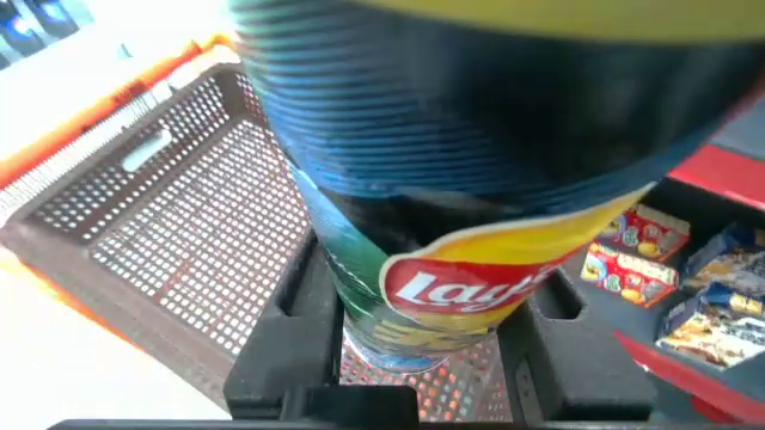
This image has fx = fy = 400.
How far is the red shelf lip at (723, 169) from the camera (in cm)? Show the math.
Actual size ≈ 4.3 cm
Endpoints: (716, 192), (730, 151)
Apparent size = √((730 - 716)² + (192 - 151)²) = 43 px
Distance = focal length · actual size / apparent size = 400 · 4.3 / 43 = 40.0 cm
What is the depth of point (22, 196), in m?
0.459
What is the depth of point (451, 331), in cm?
8.0
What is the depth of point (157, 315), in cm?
42.1
